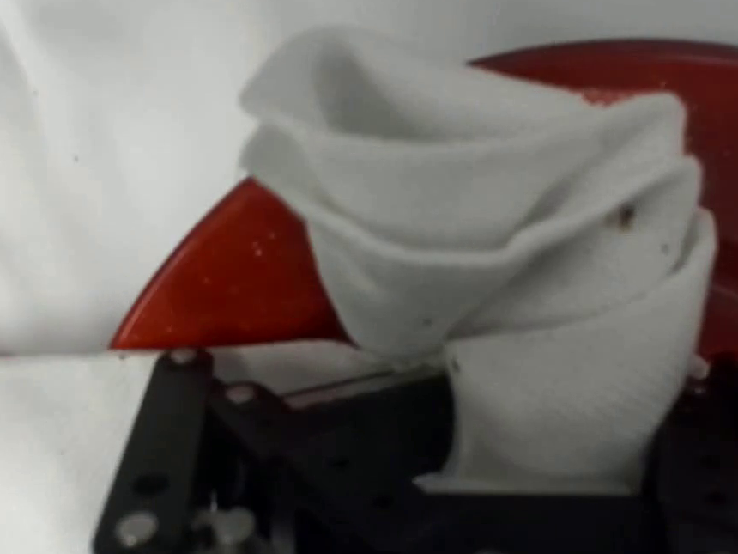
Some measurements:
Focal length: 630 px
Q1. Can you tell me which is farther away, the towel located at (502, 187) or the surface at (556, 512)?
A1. I think the towel located at (502, 187).

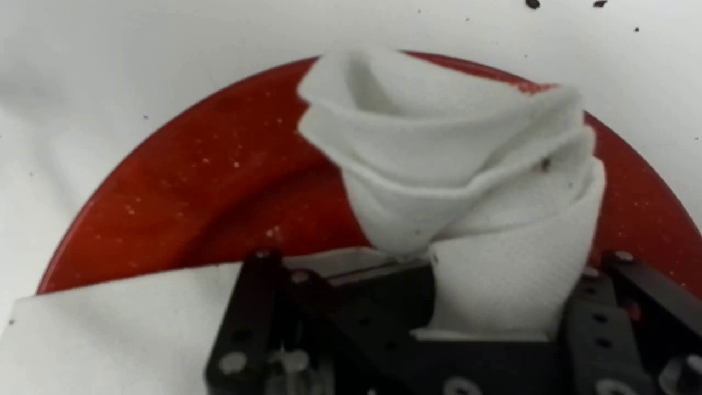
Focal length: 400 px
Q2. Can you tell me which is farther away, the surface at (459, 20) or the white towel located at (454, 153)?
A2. I think the surface at (459, 20).

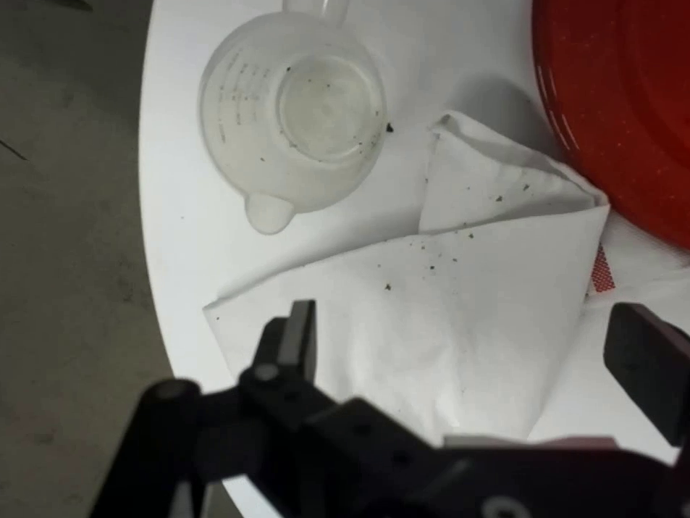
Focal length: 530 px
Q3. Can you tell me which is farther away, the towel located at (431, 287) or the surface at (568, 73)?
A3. I think the towel located at (431, 287).

